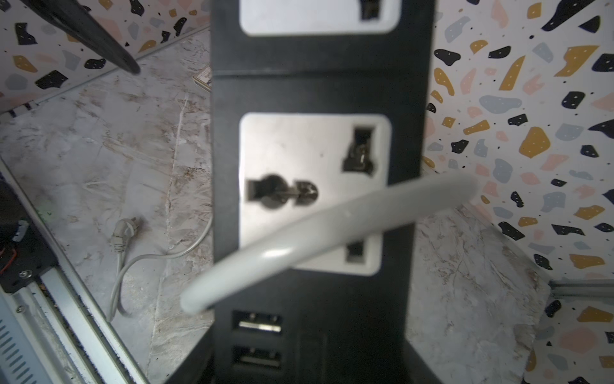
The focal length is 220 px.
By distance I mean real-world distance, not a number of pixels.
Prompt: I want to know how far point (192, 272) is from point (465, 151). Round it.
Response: About 66 centimetres apart.

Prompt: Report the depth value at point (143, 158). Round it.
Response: Estimated at 47 centimetres.

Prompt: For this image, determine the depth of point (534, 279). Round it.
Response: Roughly 52 centimetres.

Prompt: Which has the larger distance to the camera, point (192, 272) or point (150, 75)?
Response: Farther: point (150, 75)

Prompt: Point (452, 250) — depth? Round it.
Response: 51 centimetres.

